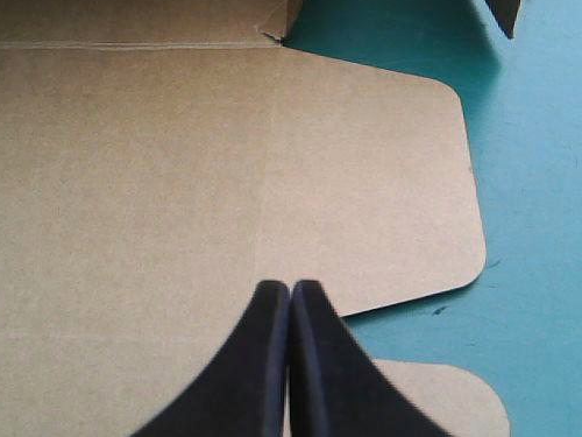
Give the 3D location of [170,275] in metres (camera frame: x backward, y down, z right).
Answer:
(-0.255, 0.025, -0.053)

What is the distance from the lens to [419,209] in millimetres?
268

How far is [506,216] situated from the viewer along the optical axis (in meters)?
0.26

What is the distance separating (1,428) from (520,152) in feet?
0.83

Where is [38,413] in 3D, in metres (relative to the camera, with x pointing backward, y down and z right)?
(-0.228, 0.074, -0.096)

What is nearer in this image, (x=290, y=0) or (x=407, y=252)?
(x=407, y=252)

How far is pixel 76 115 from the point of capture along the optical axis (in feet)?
1.00

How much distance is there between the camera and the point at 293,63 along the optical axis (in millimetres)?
320

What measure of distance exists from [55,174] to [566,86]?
267mm

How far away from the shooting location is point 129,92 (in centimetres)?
31.4

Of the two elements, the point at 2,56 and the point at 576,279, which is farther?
the point at 2,56

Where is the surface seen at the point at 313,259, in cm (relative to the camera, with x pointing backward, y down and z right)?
(-25.7, 1.8, 1.0)

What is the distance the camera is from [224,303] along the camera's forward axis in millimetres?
247

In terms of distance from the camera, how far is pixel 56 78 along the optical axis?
0.32m

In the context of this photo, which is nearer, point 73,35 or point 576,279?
point 576,279

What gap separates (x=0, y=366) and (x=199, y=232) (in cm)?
9.6

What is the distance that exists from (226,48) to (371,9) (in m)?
0.09

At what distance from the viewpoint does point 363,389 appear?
0.268ft

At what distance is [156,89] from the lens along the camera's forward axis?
314mm

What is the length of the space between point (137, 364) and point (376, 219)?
12.0 cm

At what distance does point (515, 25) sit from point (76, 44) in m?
0.25
